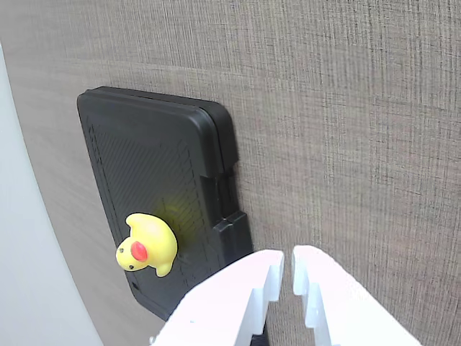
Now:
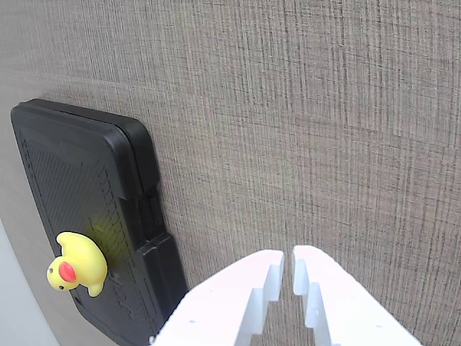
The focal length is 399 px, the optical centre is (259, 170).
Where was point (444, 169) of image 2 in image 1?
out of view
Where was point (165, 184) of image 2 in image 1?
[242, 164]
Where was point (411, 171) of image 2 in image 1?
out of view
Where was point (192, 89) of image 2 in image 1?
[279, 73]
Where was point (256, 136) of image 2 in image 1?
[340, 115]
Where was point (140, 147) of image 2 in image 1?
[222, 128]
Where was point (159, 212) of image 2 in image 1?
[235, 191]
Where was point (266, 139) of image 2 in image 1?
[349, 118]
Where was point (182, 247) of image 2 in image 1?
[254, 226]
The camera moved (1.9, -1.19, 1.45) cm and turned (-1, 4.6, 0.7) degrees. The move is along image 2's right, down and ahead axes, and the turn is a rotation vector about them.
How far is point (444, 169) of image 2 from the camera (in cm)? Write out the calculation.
Same point in image 1: out of view, so can't triangulate
Depth ≈ 9.8 cm
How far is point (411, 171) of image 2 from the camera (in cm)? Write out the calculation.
Same point in image 1: out of view, so can't triangulate
Depth ≈ 10.5 cm
